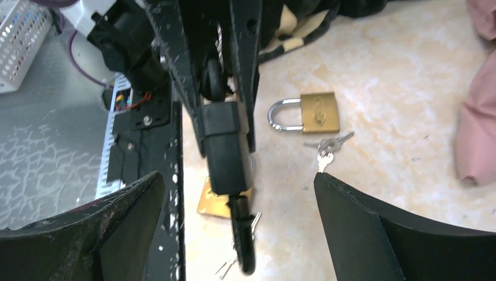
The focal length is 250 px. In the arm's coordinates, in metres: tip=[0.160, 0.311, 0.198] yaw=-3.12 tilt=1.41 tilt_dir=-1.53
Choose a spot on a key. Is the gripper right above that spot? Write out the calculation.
Key: pixel (324, 157)
Spot straight below the gripper: (241, 177)
Offset right in the image ≈ 0.083 m
Offset up in the image ≈ 0.098 m
Image right, in the arm's axes = (cos(yaw), sin(yaw)) = (cos(-3.12), sin(-3.12)) = (-1.000, -0.022)
Image up, in the arm's axes = (-sin(yaw), cos(yaw)) = (0.022, -1.000)
Move = offset right × image right + offset up × image up = 0.083 × (-1.000, -0.022) + 0.098 × (0.022, -1.000) = (-0.081, -0.100) m
Target = tip + move = (0.160, 0.311) + (-0.081, -0.100) = (0.079, 0.211) m
Distance to move = √((-0.081)² + (-0.100)²) = 0.129 m
Lined up (within 0.02 m)? 0.129 ≥ 0.02, so no
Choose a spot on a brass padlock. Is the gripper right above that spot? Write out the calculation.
Brass padlock: pixel (317, 103)
Spot straight below the gripper: (241, 177)
Offset right in the image ≈ 0.084 m
Offset up in the image ≈ 0.178 m
Image right, in the arm's axes = (cos(yaw), sin(yaw)) = (cos(-3.12), sin(-3.12)) = (-1.000, -0.022)
Image up, in the arm's axes = (-sin(yaw), cos(yaw)) = (0.022, -1.000)
Move = offset right × image right + offset up × image up = 0.084 × (-1.000, -0.022) + 0.178 × (0.022, -1.000) = (-0.080, -0.180) m
Target = tip + move = (0.160, 0.311) + (-0.080, -0.180) = (0.080, 0.131) m
Distance to move = √((-0.080)² + (-0.180)²) = 0.197 m
Lined up (within 0.02 m)? 0.197 ≥ 0.02, so no
